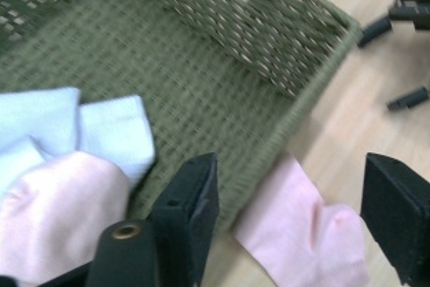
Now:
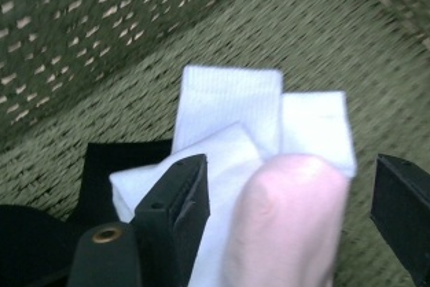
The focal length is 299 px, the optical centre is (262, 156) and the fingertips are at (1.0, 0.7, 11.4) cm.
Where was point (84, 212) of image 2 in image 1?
out of view
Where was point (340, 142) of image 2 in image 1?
[139, 136]
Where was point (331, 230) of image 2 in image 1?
[96, 207]
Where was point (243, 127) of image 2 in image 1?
[32, 139]
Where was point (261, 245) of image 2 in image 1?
[9, 227]
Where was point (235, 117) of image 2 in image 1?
[33, 132]
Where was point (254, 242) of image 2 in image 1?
[1, 226]
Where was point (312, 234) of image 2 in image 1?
[67, 212]
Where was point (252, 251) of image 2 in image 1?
out of view
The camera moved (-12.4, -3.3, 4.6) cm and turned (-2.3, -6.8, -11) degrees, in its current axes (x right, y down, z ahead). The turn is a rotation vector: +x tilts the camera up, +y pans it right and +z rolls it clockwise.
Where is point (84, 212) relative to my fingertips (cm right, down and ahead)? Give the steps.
Match in image 1: out of view, so can't triangulate
Depth ≈ 17.8 cm
Right of the camera = (x - centre x) × depth / focal length = (84 - 262) × 17.8 / 299 = -10.6 cm
Down from the camera = (y - centre y) × depth / focal length = (212 - 156) × 17.8 / 299 = 3.3 cm
Offset = (right, down, depth) - fingertips = (-10.6, 3.3, 17.8) - (1.0, 0.7, 11.4) = (-11.6, 2.6, 6.4) cm
Would closing now pinch that exact spot? no
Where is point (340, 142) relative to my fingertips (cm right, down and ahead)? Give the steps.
Match in image 1: (139, 136)
Lens distortion: small
Without the rotation = (139, 136) rotated by (2.3, 6.8, 11) degrees = (185, 106)
Shift in x = 185 - 340 = -155 px
Pixels from centre = 185 - 262 = -77 px
Depth = (focal length × move right - pixels from centre × move ahead) / shift = (299 × (-12.4) - (-77) × 4.6) / (-155) = (-3707.6 - (-354.2)) / (-155) = -3353.4 / (-155) = 21.6 cm
Right of the camera = (x - centre x) × depth / focal length = (340 - 262) × 21.6 / 299 = 5.6 cm
Down from the camera = (y - centre y) × depth / focal length = (142 - 156) × 21.6 / 299 = -1.0 cm
Offset = (right, down, depth) - fingertips = (5.6, -1.0, 21.6) - (1.0, 0.7, 11.4) = (4.6, -1.7, 10.2) cm
Would closing now pinch that exact spot? no
